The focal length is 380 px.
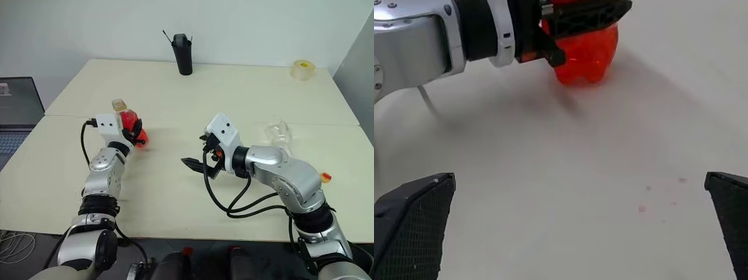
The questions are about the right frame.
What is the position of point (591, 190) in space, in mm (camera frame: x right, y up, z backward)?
(21, -37, -273)

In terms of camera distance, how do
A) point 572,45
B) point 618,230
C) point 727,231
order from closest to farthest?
1. point 727,231
2. point 618,230
3. point 572,45

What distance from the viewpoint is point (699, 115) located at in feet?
1.066

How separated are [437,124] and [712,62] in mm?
269

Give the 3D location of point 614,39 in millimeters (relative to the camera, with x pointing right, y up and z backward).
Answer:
(45, 87, -329)

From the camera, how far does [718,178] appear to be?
0.333 feet

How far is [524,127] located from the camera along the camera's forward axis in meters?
0.319

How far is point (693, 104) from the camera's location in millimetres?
334

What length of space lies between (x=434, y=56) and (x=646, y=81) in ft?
0.642

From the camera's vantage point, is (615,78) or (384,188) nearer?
(384,188)

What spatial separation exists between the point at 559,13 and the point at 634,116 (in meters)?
0.110

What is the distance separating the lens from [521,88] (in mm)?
354

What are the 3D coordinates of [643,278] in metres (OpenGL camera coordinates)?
(0.049, -0.083, -0.225)

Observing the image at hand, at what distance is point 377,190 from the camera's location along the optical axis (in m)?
0.279

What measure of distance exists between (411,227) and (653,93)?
302 mm

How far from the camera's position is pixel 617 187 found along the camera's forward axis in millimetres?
275

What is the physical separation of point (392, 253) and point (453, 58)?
8.68 inches

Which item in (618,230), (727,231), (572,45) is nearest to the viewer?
(727,231)

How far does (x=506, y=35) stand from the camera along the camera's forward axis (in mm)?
272

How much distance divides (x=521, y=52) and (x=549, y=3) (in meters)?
0.042

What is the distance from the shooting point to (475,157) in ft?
0.977

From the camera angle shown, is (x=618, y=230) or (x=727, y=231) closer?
(x=727, y=231)

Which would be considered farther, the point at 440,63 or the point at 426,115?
the point at 426,115
